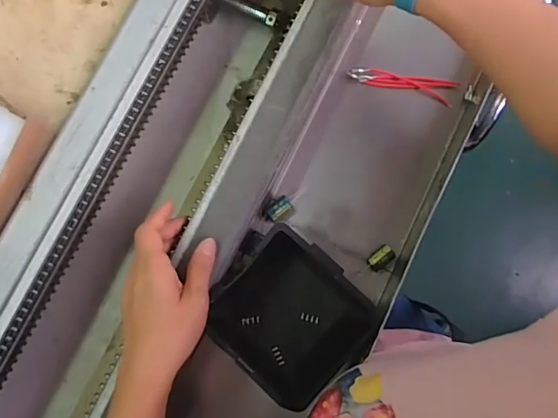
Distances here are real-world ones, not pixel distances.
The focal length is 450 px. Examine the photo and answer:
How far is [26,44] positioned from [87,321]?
31.8cm

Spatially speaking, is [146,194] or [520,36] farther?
[146,194]

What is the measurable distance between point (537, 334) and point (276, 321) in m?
0.260

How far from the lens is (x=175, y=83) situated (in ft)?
1.765

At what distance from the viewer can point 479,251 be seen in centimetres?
59.9

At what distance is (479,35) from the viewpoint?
1.117ft

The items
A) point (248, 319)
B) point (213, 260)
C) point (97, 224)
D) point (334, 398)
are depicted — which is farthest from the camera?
point (97, 224)

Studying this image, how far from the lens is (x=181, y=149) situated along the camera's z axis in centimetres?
55.6

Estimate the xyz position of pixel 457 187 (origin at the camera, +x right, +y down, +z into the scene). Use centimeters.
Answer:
(24.3, -2.9, 60.6)

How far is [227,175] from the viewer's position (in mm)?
425

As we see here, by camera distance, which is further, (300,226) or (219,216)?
(300,226)

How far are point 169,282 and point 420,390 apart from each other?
0.666 feet

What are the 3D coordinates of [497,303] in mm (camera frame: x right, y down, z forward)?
(287, 125, 584)

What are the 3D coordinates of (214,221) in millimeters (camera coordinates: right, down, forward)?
(-60, 12, 416)

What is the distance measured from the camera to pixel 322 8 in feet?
1.453

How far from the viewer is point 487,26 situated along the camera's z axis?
0.335 m

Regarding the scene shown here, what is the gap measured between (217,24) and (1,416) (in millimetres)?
531

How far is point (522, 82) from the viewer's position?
332 millimetres

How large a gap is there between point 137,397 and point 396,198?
31.4 centimetres

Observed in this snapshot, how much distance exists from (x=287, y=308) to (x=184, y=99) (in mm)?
283

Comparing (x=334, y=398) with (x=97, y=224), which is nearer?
(x=334, y=398)

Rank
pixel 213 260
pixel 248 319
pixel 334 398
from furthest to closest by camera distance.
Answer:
1. pixel 248 319
2. pixel 213 260
3. pixel 334 398

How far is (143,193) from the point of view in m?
0.545
